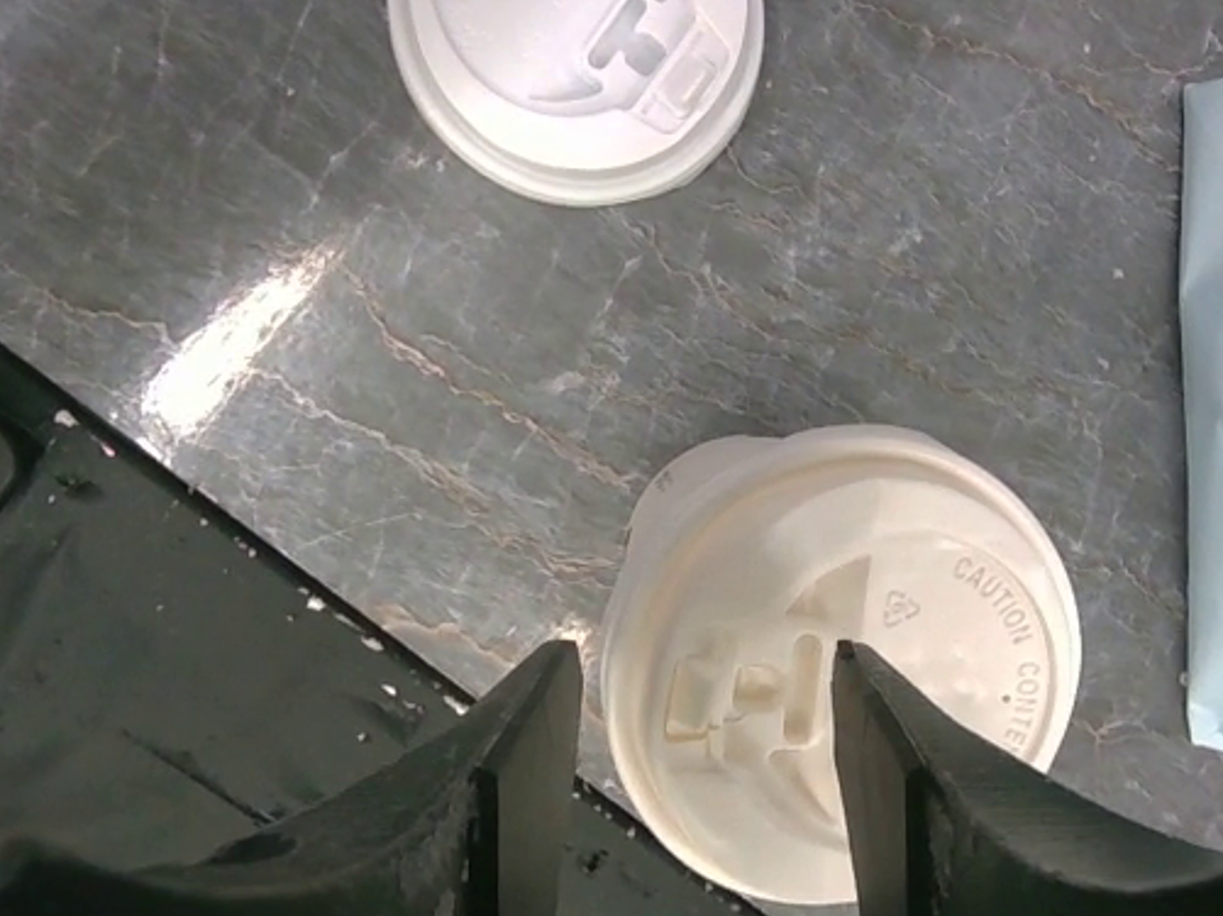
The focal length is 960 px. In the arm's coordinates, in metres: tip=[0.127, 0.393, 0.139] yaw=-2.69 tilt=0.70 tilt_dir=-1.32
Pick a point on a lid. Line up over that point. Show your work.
Lid: at (584, 69)
Where the gripper would land: (695, 642)
Offset right in the picture ≈ -0.012 m
Offset up in the picture ≈ 0.113 m
Picture right, in the arm's axes = (cos(yaw), sin(yaw)) = (cos(-2.69), sin(-2.69)) = (-0.900, -0.436)
Picture up, in the arm's axes = (-sin(yaw), cos(yaw)) = (0.436, -0.900)
Move = offset right × picture right + offset up × picture up = -0.012 × (-0.900, -0.436) + 0.113 × (0.436, -0.900) = (0.060, -0.096) m
New position = tip + move = (0.127, 0.393) + (0.060, -0.096) = (0.187, 0.297) m
Length of the move = √(0.060² + (-0.096)²) = 0.113 m
Lined up before moving (within 0.02 m)? 0.113 ≥ 0.02, so no
